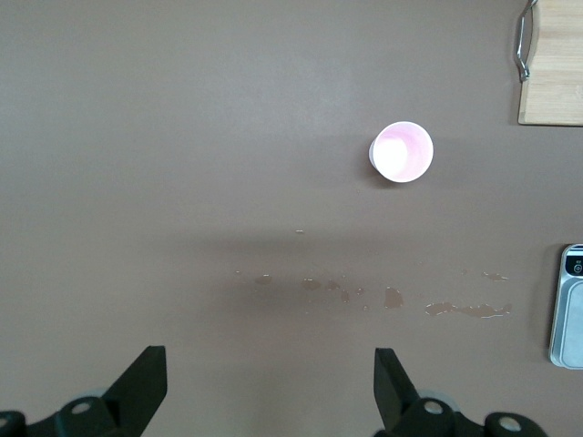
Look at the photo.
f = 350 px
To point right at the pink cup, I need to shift 16.5 cm right and 13.4 cm up.
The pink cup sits 51.2 cm from the camera.
